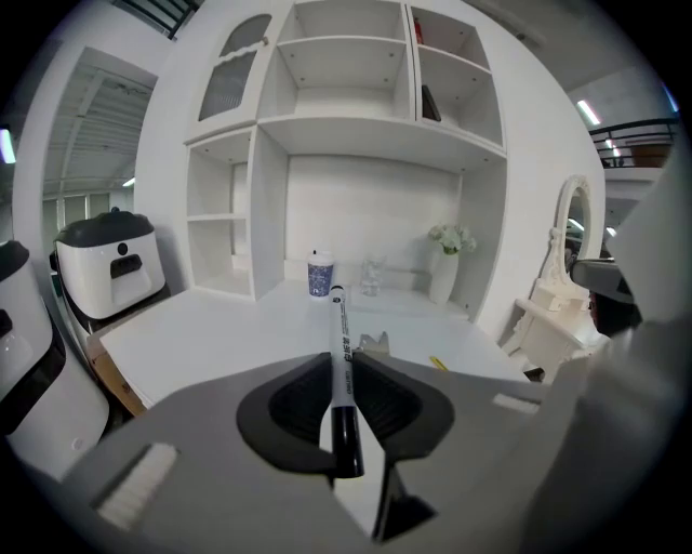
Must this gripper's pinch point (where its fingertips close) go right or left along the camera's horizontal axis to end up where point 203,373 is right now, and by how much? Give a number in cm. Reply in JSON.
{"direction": "left", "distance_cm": 24.4}

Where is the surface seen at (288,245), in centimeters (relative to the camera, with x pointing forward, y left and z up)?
(66.4, 22.0, 11.9)

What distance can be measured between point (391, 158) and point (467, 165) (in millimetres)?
268

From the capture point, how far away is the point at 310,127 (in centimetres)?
34.8

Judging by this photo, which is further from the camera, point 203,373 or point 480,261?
point 480,261

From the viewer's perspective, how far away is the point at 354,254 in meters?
0.65

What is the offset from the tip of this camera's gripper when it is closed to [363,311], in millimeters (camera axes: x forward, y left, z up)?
(364, -62, -59)

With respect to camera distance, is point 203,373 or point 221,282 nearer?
point 203,373

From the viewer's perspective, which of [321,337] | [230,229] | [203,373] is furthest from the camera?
[230,229]

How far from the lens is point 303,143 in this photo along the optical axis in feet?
1.47

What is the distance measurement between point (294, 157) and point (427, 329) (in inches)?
29.83

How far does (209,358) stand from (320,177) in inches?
25.64

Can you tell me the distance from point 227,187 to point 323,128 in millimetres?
492

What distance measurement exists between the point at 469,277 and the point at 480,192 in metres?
0.29

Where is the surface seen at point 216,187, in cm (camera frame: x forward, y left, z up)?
(51.0, 48.8, 33.9)

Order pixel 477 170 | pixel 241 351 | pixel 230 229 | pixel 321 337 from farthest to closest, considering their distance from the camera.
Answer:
pixel 230 229, pixel 477 170, pixel 321 337, pixel 241 351

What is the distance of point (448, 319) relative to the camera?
1.466ft

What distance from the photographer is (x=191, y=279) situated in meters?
0.47

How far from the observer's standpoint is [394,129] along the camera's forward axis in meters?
0.32

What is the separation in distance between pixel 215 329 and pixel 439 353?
1.703 ft

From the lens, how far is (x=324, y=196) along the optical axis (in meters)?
0.59

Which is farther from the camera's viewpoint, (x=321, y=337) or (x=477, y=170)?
(x=477, y=170)

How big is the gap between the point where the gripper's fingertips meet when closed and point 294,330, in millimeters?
290

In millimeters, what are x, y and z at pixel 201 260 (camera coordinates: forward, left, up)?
(500, 516, 49)

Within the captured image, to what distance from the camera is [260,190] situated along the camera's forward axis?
411 millimetres

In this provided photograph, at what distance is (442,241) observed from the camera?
0.43 metres

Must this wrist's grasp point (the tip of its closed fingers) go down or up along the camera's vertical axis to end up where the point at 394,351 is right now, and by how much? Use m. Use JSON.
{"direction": "down", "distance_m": 0.113}
